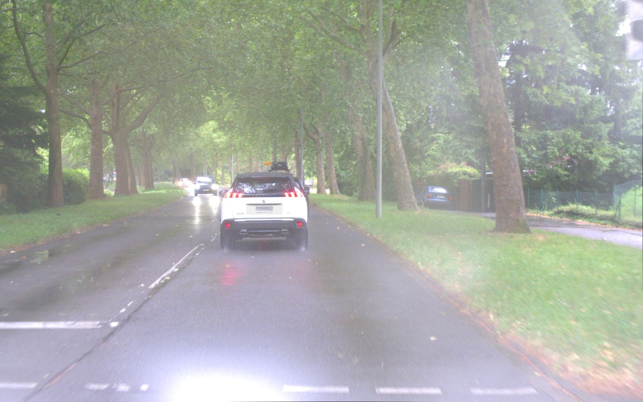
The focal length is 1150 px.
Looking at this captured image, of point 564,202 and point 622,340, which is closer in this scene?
point 622,340

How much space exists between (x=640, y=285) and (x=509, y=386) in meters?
5.96

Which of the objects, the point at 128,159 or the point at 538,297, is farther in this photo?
the point at 128,159

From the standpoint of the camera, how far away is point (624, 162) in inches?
2049

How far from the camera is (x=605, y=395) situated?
7.88 meters

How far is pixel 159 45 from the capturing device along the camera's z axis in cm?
4825

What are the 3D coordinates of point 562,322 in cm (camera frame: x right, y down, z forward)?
(227, 116, 1071)

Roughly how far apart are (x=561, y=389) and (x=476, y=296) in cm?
520

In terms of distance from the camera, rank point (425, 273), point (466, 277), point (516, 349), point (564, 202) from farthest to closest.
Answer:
point (564, 202), point (425, 273), point (466, 277), point (516, 349)

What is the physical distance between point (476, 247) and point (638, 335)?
10751 millimetres

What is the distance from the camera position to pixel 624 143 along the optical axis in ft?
167

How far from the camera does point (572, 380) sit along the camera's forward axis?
8474 millimetres

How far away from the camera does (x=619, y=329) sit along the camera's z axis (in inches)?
376

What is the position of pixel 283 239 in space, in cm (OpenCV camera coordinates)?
(-69, 82, 2226)

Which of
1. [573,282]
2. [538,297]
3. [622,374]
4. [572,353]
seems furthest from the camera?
[573,282]

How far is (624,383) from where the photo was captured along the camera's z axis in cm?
806

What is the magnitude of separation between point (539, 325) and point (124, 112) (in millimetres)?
69636

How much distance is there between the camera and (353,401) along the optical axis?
25.2 feet

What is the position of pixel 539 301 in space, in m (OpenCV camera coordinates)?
(2.34, 1.10, 12.17)

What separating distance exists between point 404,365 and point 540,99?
4330cm

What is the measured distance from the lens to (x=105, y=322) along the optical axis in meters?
11.5

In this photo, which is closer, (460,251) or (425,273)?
(425,273)

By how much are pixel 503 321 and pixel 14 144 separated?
37.3 meters
